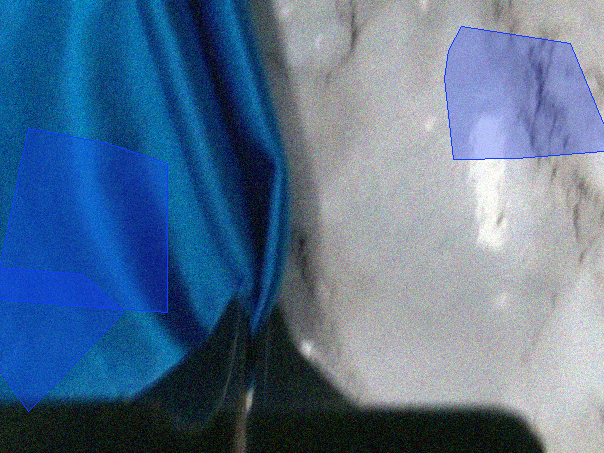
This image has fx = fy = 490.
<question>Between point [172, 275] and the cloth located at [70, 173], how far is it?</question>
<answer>4 cm</answer>
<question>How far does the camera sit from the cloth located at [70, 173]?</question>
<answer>The depth is 14 cm.</answer>
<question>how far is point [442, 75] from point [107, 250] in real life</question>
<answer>It's about 11 cm.</answer>
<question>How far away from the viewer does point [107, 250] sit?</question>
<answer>About 15 cm from the camera.</answer>
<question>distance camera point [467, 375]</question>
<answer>Close to 16 cm.</answer>
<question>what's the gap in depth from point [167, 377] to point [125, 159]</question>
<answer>The gap is 6 cm.</answer>
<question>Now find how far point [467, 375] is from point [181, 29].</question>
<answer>About 13 cm.</answer>
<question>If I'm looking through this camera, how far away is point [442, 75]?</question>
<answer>That's 14 cm.</answer>
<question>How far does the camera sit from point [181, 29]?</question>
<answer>Its depth is about 13 cm.</answer>
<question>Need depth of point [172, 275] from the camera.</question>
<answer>Close to 15 cm.</answer>
